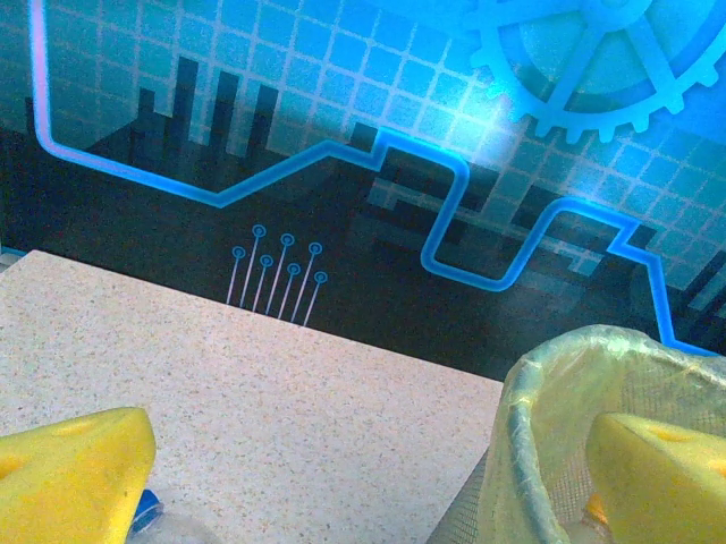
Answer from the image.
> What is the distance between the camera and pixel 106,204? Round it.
About 54 centimetres.
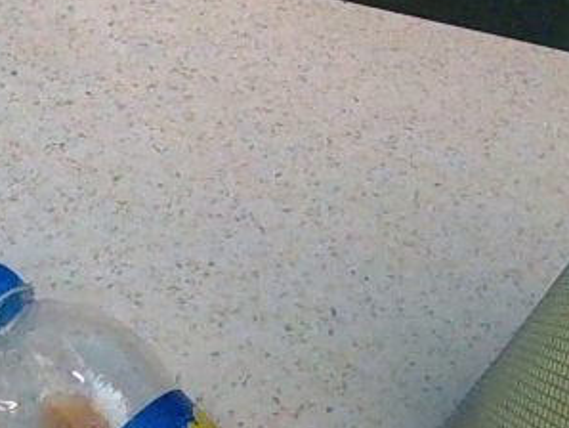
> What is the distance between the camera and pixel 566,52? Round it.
About 58 centimetres.
